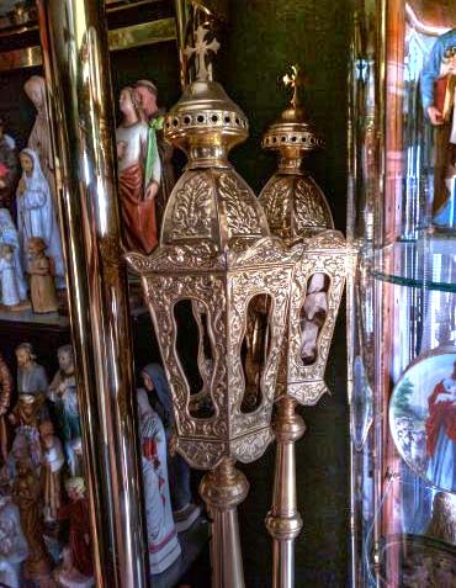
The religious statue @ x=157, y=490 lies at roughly 1.324 m from the camera.
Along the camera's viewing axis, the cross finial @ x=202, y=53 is 1.039 m out.
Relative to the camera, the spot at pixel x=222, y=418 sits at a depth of 0.935 m.
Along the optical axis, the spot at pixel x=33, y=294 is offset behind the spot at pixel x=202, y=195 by 0.460 m.
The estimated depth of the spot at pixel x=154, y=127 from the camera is 1.272 m.
